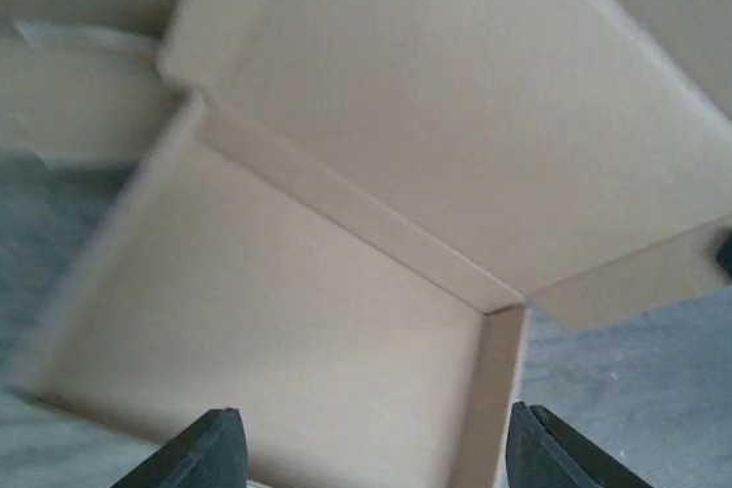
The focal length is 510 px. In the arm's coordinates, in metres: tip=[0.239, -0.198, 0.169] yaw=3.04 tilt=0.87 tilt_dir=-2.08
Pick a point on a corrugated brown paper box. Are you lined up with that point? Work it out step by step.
Corrugated brown paper box: pixel (437, 135)
Where the gripper would land if lowered vertically: (231, 435)
Offset right in the picture ≈ 0.054 m
Offset up in the picture ≈ 0.110 m
Picture right, in the arm's axes = (cos(yaw), sin(yaw)) = (cos(3.04), sin(3.04)) = (-0.995, 0.101)
Picture up, in the arm's axes = (-sin(yaw), cos(yaw)) = (-0.101, -0.995)
Move = offset right × picture right + offset up × picture up = 0.054 × (-0.995, 0.101) + 0.110 × (-0.101, -0.995) = (-0.065, -0.104) m
New position = tip + move = (0.239, -0.198) + (-0.065, -0.104) = (0.174, -0.302) m
Distance to move = √((-0.065)² + (-0.104)²) = 0.123 m
Lined up (within 0.02 m)? 0.123 ≥ 0.02, so no
